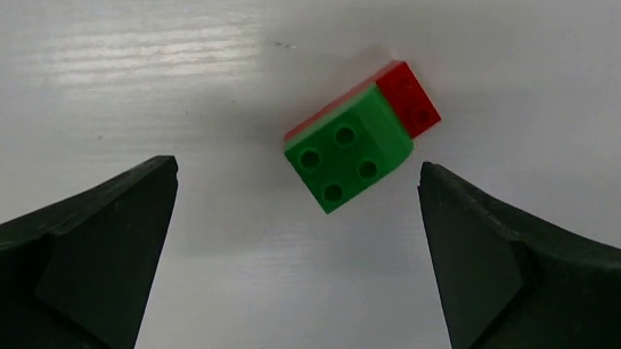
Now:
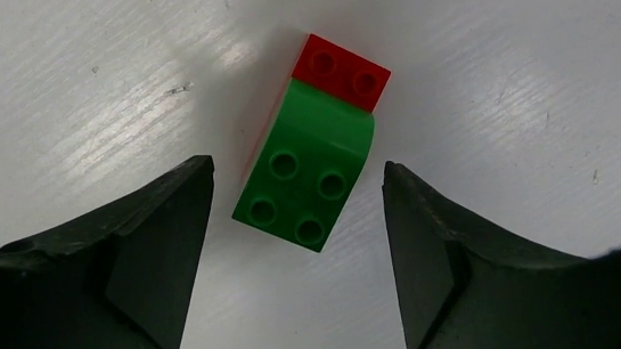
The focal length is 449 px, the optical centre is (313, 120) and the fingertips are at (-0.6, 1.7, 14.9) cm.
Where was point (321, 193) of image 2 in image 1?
[358, 171]
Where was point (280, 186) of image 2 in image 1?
[333, 150]
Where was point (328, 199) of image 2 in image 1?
[361, 178]
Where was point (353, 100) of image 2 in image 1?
[407, 123]
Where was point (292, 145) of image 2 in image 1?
[356, 126]
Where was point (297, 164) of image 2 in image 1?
[354, 140]
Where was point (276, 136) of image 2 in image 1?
[349, 113]
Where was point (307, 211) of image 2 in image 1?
[339, 178]
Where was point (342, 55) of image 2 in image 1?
[417, 89]
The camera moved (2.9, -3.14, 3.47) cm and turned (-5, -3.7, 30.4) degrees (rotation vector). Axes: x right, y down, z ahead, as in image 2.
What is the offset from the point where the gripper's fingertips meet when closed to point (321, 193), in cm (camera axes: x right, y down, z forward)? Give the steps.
Same point in image 1: (358, 171)
Lens distortion: small
With the camera's turn undone = (358, 171) rotated by (5, 3.7, -30.4) degrees = (396, 96)
Shift in y = 96 − 193 = -97 px
Pixels from centre = 96 − 120 = -24 px
Depth = (focal length × move down − pixels from centre × move ahead) ÷ shift = (449 × (-3.14) − (-24) × 3.47) ÷ (-97) = (-1409.86 − (-83.28)) ÷ (-97) = -1326.58 ÷ (-97) = 13.7 cm
Right of the camera = (x − centre x) × depth ÷ focal length = (321 − 313) × 13.7 ÷ 449 = 0.2 cm
Down from the camera = (y − centre y) × depth ÷ focal length = (193 − 120) × 13.7 ÷ 449 = 2.2 cm
Offset = (right, down, depth) − fingertips = (0.2, 2.2, 13.7) − (-0.6, 1.7, 14.9) = (0.8, 0.5, -1.2) cm
Between the fingers? yes
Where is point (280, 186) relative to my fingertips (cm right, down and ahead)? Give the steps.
Same point in image 1: (333, 150)
Lens distortion: small
With the camera's turn undone = (333, 150) rotated by (5, 3.7, -30.4) degrees = (363, 91)
Shift in y = 91 − 186 = -95 px
Pixels from centre = 91 − 120 = -29 px
Depth = (focal length × move down − pixels from centre × move ahead) ÷ shift = (449 × (-3.14) − (-29) × 3.47) ÷ (-95) = (-1409.86 − (-100.63)) ÷ (-95) = -1309.23 ÷ (-95) = 13.8 cm
Right of the camera = (x − centre x) × depth ÷ focal length = (280 − 313) × 13.8 ÷ 449 = -1.0 cm
Down from the camera = (y − centre y) × depth ÷ focal length = (186 − 120) × 13.8 ÷ 449 = 2.0 cm
Offset = (right, down, depth) − fingertips = (-1.0, 2.0, 13.8) − (-0.6, 1.7, 14.9) = (-0.4, 0.3, -1.1) cm
Between the fingers? yes
